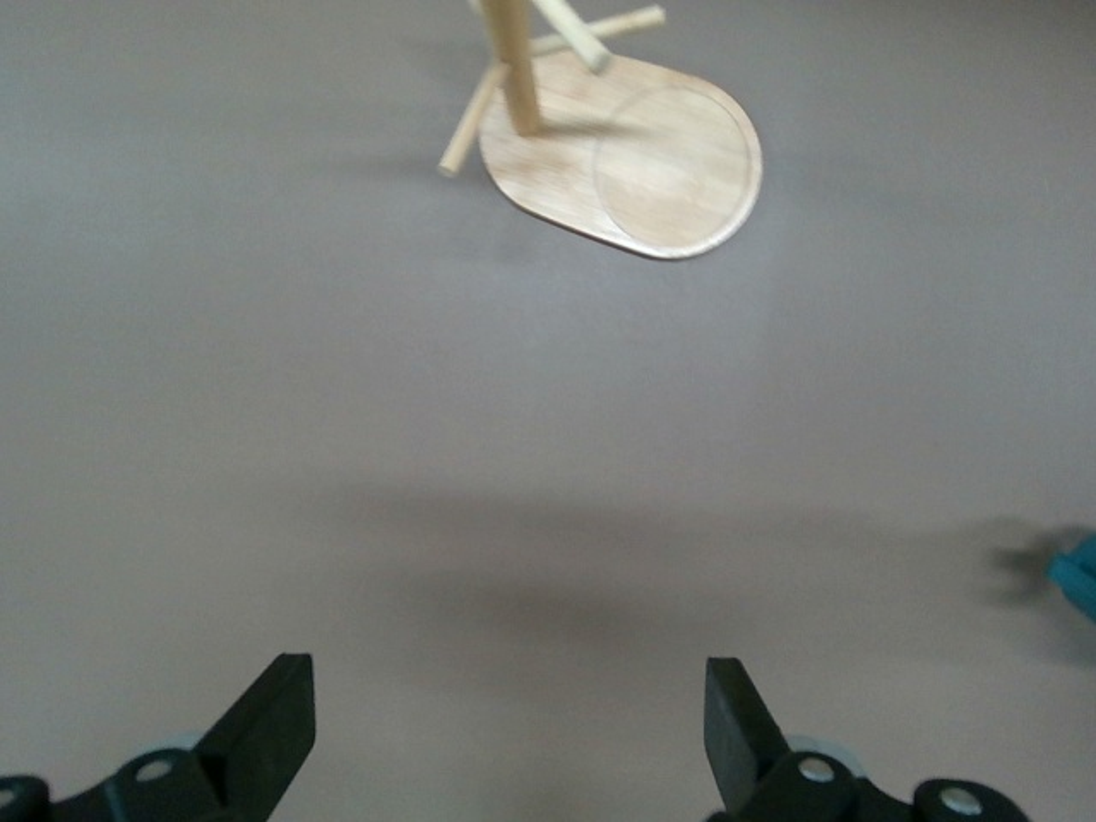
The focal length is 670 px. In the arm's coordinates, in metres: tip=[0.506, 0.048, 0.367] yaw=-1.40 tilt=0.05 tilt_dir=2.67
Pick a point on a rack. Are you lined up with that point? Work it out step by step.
Rack: pixel (660, 161)
Where the gripper would land: (555, 436)
Error right in the image ≈ 0.083 m
Error up in the image ≈ 0.211 m
Image right, in the arm's axes = (cos(yaw), sin(yaw)) = (cos(-1.40), sin(-1.40)) = (0.170, -0.985)
Image up, in the arm's axes = (-sin(yaw), cos(yaw)) = (0.985, 0.170)
Move = error right · image right + error up · image up = 0.083 · (0.170, -0.985) + 0.211 · (0.985, 0.170) = (0.222, -0.046) m
New position = tip + move = (0.506, 0.048) + (0.222, -0.046) = (0.728, 0.002) m
Length of the move = √(0.222² + (-0.046)²) = 0.227 m
Lined up (within 0.02 m)? 0.227 ≥ 0.02, so no
